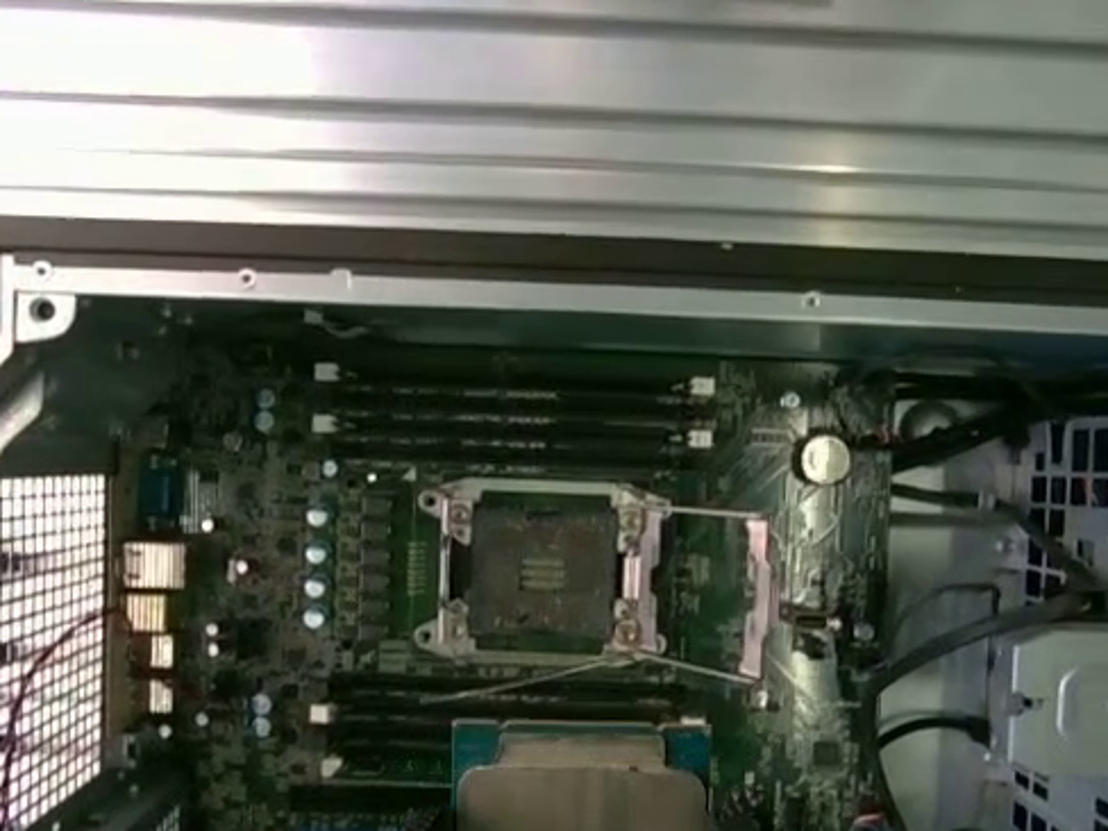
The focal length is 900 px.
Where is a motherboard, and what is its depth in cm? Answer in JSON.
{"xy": [396, 541], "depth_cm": 36.9}
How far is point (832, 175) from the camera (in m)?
0.390
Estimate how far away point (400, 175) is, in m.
0.387
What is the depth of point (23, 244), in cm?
21.5
